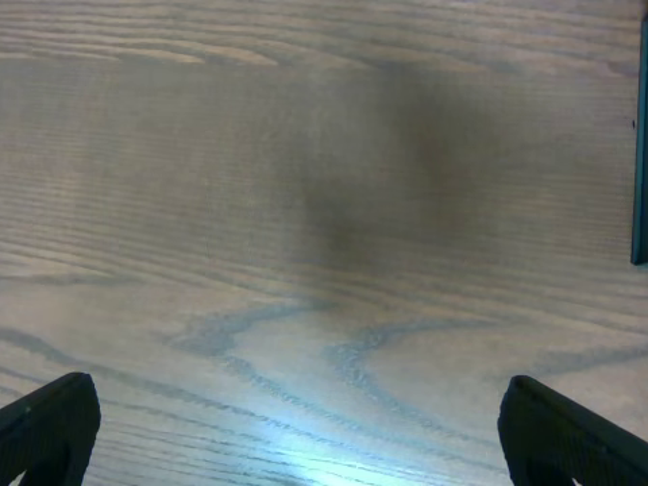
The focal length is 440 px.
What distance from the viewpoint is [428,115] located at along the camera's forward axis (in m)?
0.323

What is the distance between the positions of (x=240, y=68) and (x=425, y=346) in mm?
250

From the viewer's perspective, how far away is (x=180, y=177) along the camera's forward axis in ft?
1.069

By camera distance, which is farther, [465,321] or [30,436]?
[465,321]

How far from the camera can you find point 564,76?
0.322 metres

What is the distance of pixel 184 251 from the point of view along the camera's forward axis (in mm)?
312

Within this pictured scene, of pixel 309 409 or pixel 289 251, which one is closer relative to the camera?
pixel 309 409

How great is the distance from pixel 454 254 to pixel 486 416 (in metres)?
0.103

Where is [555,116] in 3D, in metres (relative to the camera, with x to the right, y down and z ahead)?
(0.161, -0.088, 0.316)

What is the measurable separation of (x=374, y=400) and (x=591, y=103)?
253 mm

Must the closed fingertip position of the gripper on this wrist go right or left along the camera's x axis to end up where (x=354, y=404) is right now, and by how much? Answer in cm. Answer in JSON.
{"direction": "right", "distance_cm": 2.6}

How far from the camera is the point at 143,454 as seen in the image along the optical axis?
284mm

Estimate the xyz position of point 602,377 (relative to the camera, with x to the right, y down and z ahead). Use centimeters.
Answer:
(16.9, 8.2, 27.6)

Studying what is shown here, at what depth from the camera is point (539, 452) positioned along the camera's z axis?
3.32 inches

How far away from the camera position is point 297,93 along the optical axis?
334 mm

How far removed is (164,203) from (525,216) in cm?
25.6

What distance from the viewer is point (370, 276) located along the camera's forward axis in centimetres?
30.0

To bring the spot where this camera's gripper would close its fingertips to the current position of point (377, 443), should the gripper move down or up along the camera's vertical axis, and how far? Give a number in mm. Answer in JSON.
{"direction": "down", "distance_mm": 92}

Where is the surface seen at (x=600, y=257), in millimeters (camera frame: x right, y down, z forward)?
(177, 9, 293)

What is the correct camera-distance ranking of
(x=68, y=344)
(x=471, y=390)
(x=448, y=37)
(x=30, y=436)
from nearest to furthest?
(x=30, y=436) < (x=471, y=390) < (x=68, y=344) < (x=448, y=37)

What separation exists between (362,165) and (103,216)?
0.199m

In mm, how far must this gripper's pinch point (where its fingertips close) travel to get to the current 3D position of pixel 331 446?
207

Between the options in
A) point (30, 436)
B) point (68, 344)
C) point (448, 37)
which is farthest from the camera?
point (448, 37)

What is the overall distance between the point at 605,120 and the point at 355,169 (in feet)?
0.570

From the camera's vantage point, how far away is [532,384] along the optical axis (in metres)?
0.090

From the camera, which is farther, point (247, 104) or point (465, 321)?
point (247, 104)

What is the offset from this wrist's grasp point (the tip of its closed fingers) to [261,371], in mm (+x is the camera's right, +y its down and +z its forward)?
(-35, 52, 196)
